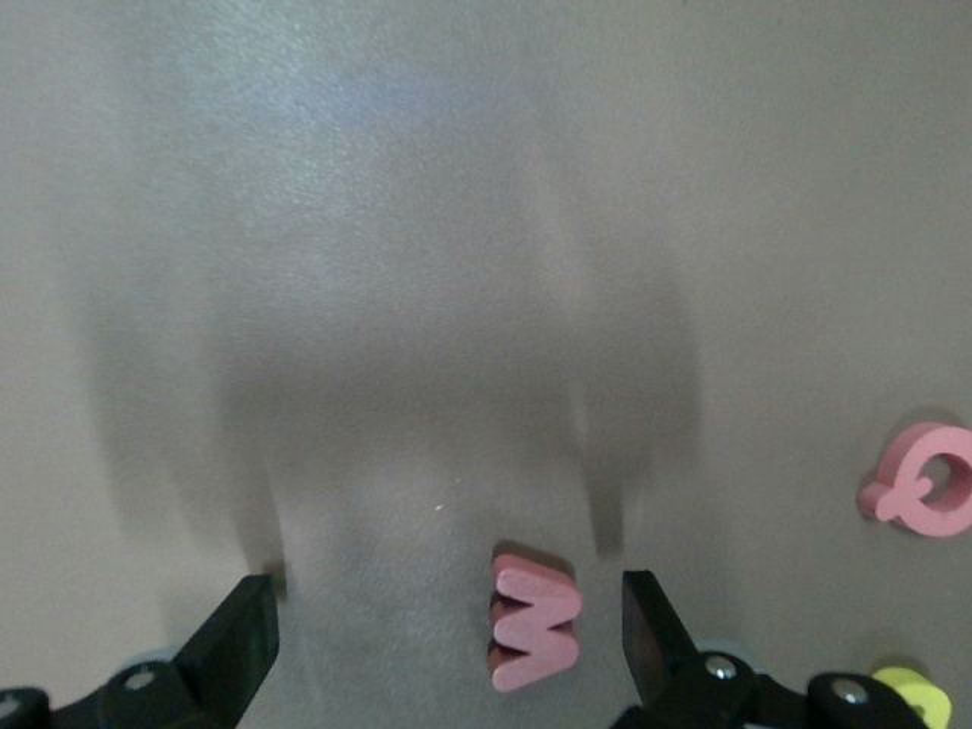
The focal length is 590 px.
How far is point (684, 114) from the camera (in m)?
0.153
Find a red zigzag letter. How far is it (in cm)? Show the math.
Location: (538, 646)
Opposite edges: (533, 680), (537, 565)
Apparent size = √((537 - 533)² + (680 - 565)²) = 115 px
Actual size ≈ 3.2 cm
Distance from the camera = focal length × actual size / apparent size = 590 × 3.2 / 115 = 16.4 cm
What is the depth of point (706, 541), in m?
0.169
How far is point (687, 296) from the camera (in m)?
0.159
